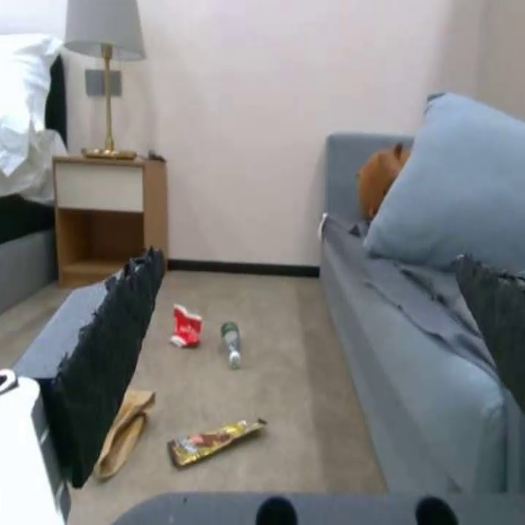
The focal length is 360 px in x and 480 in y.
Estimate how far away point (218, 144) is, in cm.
185.0
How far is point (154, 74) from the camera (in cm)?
180.1
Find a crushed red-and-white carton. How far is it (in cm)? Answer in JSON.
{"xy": [187, 323], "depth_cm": 119.1}
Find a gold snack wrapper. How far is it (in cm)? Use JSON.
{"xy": [187, 450], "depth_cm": 75.1}
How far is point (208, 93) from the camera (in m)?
1.815
